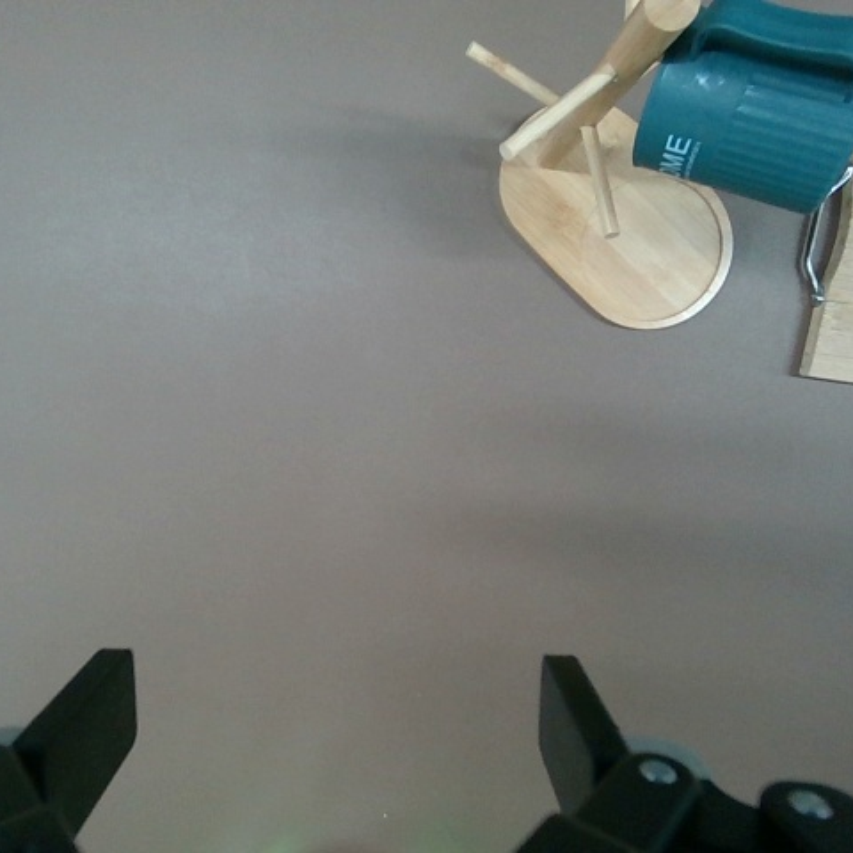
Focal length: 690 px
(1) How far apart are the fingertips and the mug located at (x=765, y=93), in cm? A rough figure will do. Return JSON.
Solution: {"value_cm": 33}
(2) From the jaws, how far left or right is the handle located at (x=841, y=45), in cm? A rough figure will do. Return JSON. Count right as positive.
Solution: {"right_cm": 20}
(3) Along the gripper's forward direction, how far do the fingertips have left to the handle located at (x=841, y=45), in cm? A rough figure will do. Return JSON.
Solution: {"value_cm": 15}
